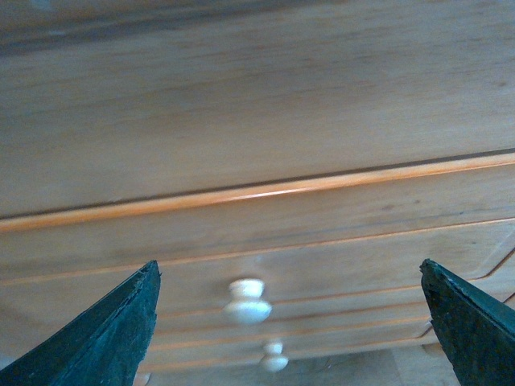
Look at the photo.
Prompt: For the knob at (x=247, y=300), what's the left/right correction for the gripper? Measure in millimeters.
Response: 14mm left.

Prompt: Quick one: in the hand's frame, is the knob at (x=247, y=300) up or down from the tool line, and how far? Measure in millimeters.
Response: 63mm down.

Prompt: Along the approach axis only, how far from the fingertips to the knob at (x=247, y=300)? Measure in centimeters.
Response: Approximately 4.4cm.

